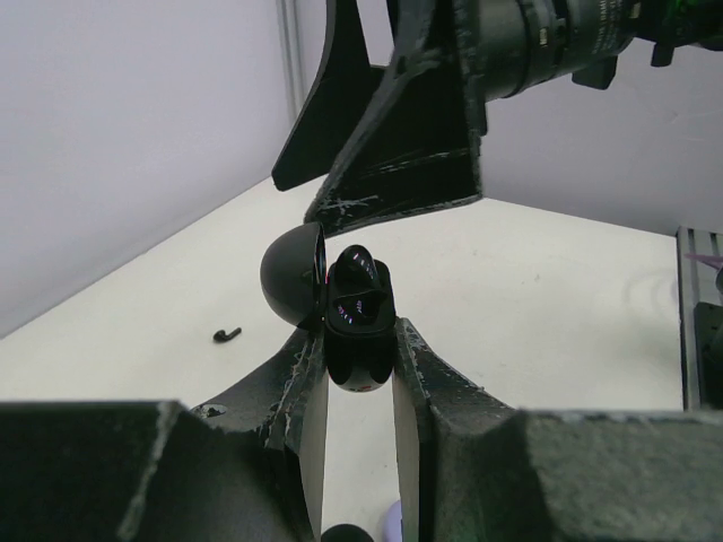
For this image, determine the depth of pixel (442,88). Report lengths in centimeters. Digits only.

17.6

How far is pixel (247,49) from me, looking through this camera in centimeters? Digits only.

76.9

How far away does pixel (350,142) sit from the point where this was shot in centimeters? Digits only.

18.8

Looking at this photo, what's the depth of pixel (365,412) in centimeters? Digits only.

42.8

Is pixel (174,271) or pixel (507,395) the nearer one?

pixel (507,395)

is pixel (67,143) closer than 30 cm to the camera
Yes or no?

No

